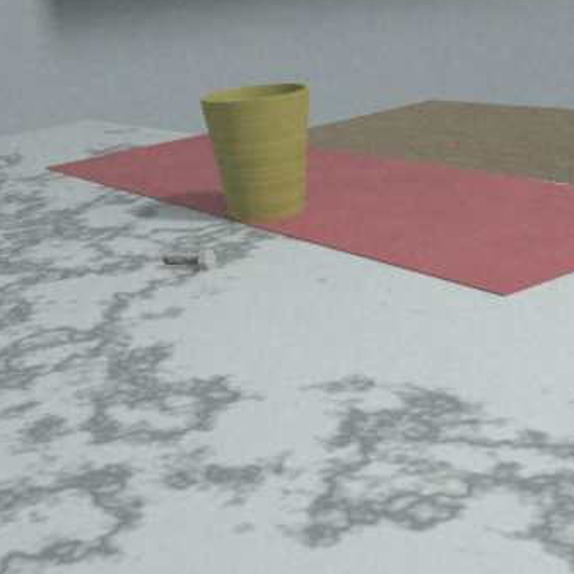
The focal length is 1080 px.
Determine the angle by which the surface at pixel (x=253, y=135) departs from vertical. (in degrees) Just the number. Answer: 8
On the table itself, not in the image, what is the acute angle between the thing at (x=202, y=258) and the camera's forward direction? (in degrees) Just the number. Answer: 63
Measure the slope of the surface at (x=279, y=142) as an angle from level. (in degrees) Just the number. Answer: 82
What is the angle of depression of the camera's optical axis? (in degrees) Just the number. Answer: 18
